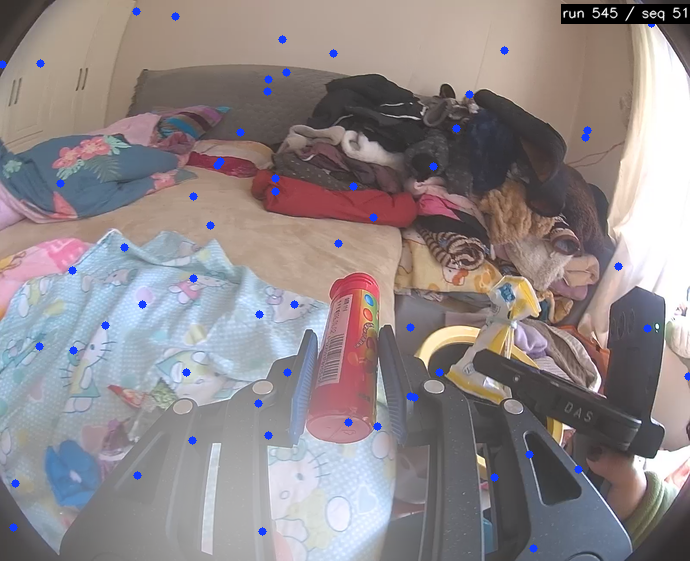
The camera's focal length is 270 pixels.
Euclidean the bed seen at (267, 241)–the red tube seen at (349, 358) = 51.1 cm
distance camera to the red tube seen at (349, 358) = 10.6 cm
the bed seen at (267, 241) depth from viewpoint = 57.4 cm
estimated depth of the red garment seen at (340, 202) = 78.4 cm
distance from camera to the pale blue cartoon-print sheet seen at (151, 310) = 29.0 cm
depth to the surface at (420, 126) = 85.4 cm
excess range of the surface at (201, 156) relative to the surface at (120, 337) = 83.6 cm
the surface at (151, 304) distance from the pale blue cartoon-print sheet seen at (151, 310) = 1.3 cm
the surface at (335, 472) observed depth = 19.8 cm
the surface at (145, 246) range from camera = 43.0 cm
